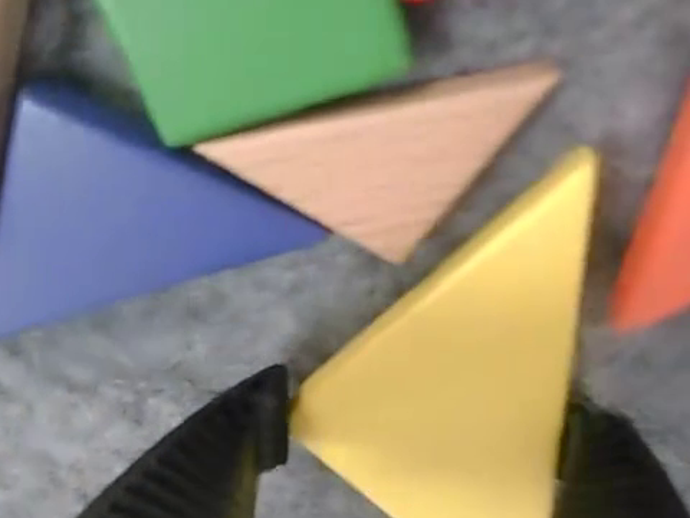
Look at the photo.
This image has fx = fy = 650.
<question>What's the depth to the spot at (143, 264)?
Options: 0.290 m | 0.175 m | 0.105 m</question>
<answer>0.105 m</answer>
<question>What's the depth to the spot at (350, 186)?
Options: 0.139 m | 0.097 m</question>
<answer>0.097 m</answer>
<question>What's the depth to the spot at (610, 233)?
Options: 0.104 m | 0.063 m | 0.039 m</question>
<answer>0.104 m</answer>
